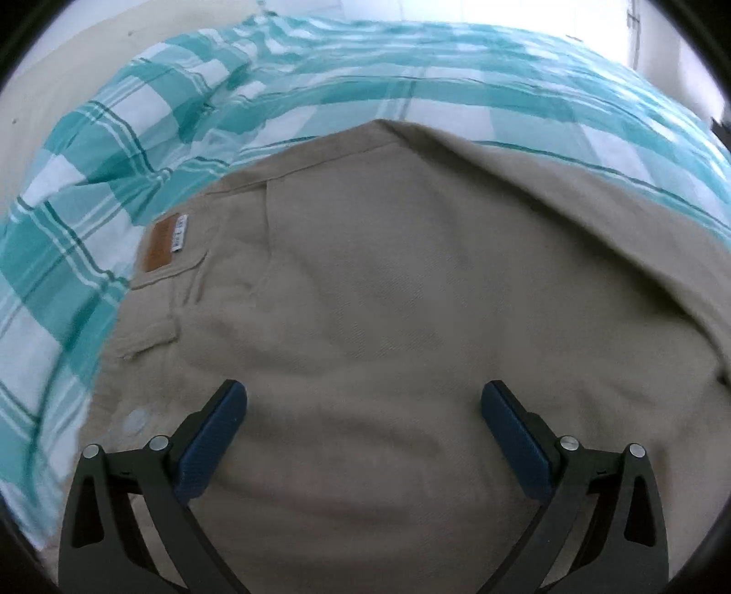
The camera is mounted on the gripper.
1. Depth of the spot at [244, 157] from the viewer?
23.8 cm.
2. whats closer to the camera the spot at [535, 425] or the spot at [313, 496]
Closer: the spot at [535, 425]
3. does the camera sit more than 30 cm from the spot at [595, 292]
(Y/N)
N
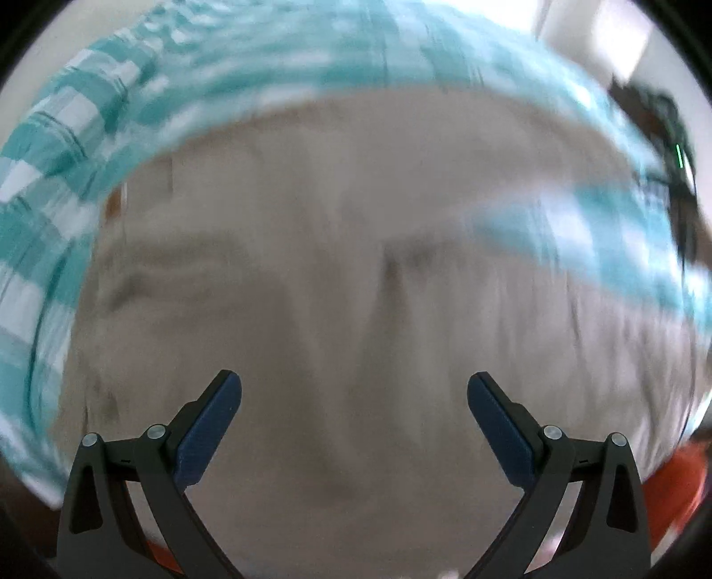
4. Depth of the spot at [366, 227] from the viewer?
21.4 cm.
5. whats closer to the camera the spot at [362, 430] or the spot at [354, 172]
Closer: the spot at [362, 430]
6. does the camera sit more than 10 cm from the spot at [198, 361]
(Y/N)
Y
